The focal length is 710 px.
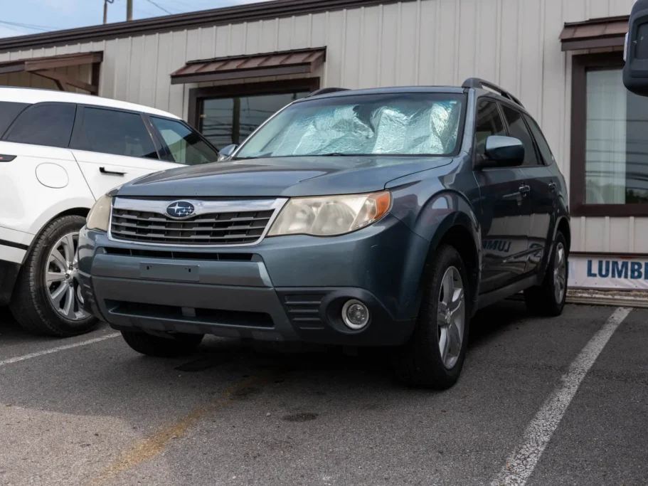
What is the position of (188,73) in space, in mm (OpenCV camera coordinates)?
(-1956, -2452, 10354)

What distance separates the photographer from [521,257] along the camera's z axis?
4803 millimetres

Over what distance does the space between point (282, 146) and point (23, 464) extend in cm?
237

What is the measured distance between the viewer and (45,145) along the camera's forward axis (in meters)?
5.00

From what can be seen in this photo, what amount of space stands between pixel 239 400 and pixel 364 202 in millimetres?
1174

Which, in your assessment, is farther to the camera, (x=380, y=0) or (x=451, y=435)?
(x=380, y=0)

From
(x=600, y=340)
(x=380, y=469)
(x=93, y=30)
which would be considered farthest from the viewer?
(x=93, y=30)

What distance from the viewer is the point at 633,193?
8301mm

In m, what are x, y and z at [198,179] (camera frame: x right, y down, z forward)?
(-0.59, -0.30, 3.38)

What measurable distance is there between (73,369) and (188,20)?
795cm

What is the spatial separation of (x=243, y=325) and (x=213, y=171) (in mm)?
870

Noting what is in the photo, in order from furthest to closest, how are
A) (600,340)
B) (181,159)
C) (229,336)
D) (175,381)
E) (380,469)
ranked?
(181,159) → (600,340) → (175,381) → (229,336) → (380,469)

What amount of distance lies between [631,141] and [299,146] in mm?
5649

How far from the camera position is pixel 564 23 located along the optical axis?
848cm

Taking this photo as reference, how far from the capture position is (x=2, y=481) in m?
2.51

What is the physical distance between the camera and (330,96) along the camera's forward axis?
473 centimetres

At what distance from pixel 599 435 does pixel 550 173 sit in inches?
119

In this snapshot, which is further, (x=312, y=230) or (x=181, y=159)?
(x=181, y=159)

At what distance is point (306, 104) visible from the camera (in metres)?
4.78

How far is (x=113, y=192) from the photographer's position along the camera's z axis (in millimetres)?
3651

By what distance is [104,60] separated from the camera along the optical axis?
11615 mm

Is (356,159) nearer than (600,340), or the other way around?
(356,159)

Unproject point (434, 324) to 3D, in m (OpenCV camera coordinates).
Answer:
(0.52, 0.38, 3.32)
